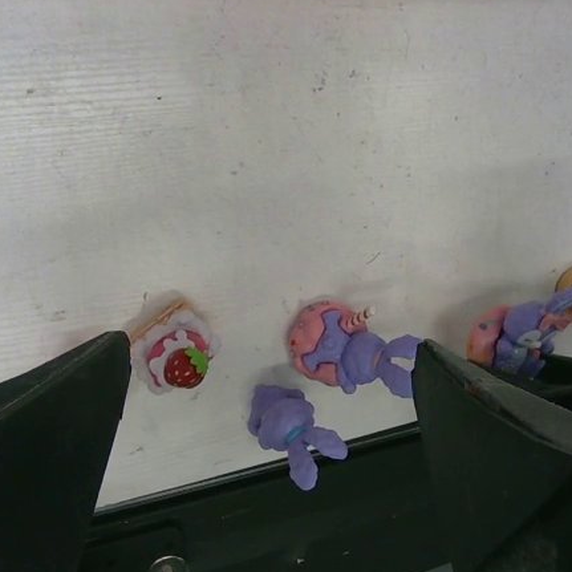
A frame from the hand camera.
1. From where this photo was taken, how far away is the purple bunny seen at (282, 422)? In mm, please.
About 330 mm from the camera.
2. How far should you strafe to line up with the purple bunny seen at (282, 422)? In mm, please.
1 mm right.
